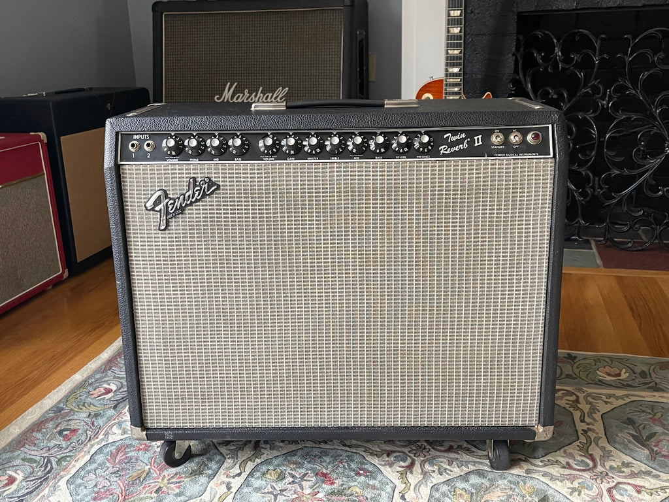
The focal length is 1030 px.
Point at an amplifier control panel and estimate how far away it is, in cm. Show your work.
Position in the image: (332, 145)
Opposite edges: (118, 151), (550, 142)
Size in pixels = sqrt((550 - 118)^2 + (151 - 142)^2) = 432 px
Physical size ≈ 63.4 cm
Distance from the camera = focal length * physical size / size in pixels = 1030 * 63.4 / 432 = 151.2 cm
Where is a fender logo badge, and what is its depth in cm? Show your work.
Position in the image: (179, 200)
Opposite edges: (146, 210), (215, 182)
Size in pixels = sqrt((215 - 146)^2 + (210 - 182)^2) = 74 px
Physical size ≈ 11.1 cm
Distance from the camera = focal length * physical size / size in pixels = 1030 * 11.1 / 74 = 154.5 cm
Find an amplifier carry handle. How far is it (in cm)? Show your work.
Position in the image: (338, 104)
Opposite edges: (251, 106), (418, 102)
Size in pixels = sqrt((418 - 251)^2 + (106 - 102)^2) = 167 px
Physical size ≈ 25.7 cm
Distance from the camera = focal length * physical size / size in pixels = 1030 * 25.7 / 167 = 158.5 cm
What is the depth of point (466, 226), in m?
1.53
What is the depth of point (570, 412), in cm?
182.9
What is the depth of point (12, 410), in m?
1.89
